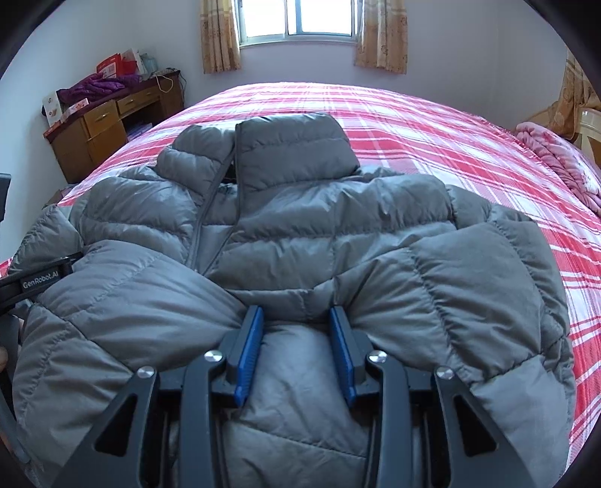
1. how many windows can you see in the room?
just one
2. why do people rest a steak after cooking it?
resting lets the juices settle back into the meat so it stays moist when you cut it.
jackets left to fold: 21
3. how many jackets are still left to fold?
there are 21 jackets left to fold.
4. What distance separates the red plaid bed located at (431, 124) from the camera (millimetres)? Digits only.
395
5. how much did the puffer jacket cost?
i can't tell the jacket's price from a photo.
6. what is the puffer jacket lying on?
the bed
7. So how far away from us is the grey puffer jacket located at (300, 233) in this picture (millimetres)? Digits only.
133
